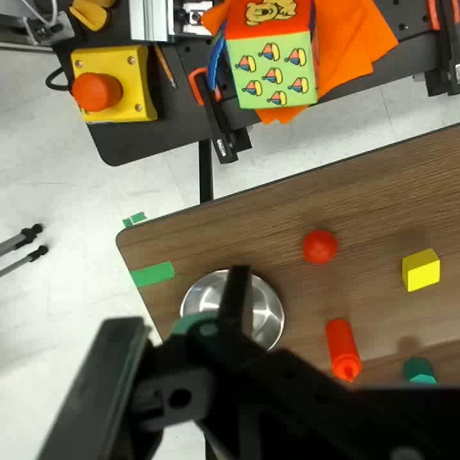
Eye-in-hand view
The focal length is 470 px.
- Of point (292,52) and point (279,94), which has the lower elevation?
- Point (279,94).
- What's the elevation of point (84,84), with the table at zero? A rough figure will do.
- Roughly 4 inches.
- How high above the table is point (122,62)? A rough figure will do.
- Roughly 2 inches.
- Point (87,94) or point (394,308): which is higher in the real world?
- Point (87,94).
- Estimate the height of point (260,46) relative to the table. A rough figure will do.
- Roughly 5 inches.
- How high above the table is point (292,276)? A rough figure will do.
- Roughly 0 inches.
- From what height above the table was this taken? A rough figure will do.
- Roughly 22 inches.
